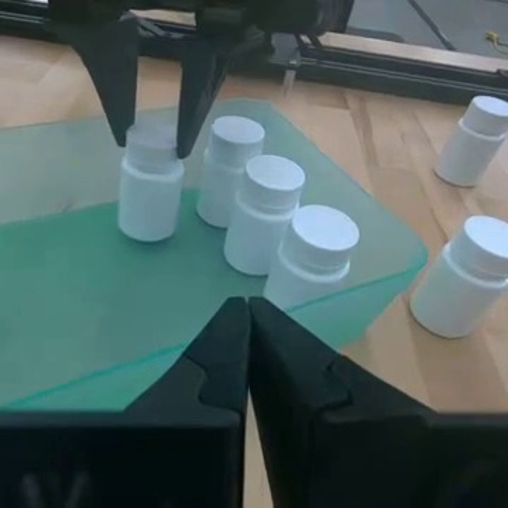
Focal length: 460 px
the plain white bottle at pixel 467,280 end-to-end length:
3 in.
